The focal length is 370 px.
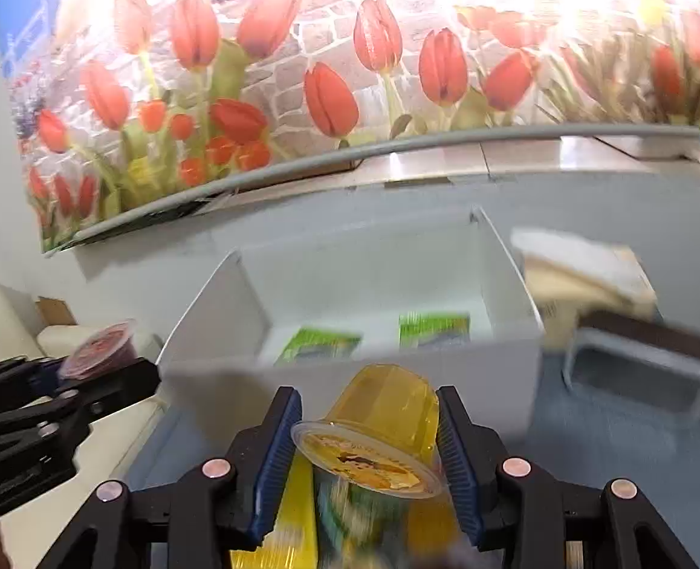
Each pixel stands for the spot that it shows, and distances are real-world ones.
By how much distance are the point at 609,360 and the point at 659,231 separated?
10.95 inches

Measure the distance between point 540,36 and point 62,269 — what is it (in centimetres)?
117.2

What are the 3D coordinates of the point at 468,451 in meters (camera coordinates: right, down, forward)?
(0.029, 0.040, 0.081)

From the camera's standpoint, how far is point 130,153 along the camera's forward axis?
0.51 meters

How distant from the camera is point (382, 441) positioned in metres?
0.09

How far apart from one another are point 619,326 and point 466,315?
0.18 m

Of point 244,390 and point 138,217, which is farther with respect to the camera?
point 138,217

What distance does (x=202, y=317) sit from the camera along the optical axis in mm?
345

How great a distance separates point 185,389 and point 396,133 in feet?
1.23

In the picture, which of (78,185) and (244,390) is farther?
(78,185)

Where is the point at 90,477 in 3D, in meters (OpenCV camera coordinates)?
(-0.603, 0.431, 0.613)

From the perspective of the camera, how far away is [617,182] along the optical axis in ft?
1.27

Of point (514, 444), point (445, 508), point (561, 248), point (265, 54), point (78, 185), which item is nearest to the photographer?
point (445, 508)

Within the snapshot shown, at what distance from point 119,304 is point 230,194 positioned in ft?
1.49

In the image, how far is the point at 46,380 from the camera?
13.9cm

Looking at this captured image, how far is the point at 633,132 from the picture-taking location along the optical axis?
0.36m

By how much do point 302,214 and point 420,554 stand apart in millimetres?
465

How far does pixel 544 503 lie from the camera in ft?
0.20

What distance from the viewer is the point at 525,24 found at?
0.32 metres

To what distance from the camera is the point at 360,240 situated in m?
0.41

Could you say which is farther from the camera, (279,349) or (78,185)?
(78,185)

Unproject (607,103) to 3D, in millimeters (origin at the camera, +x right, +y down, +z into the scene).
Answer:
(330, -240, 354)

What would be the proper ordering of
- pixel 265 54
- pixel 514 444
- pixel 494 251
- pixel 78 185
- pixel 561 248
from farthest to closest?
pixel 78 185 → pixel 265 54 → pixel 494 251 → pixel 561 248 → pixel 514 444
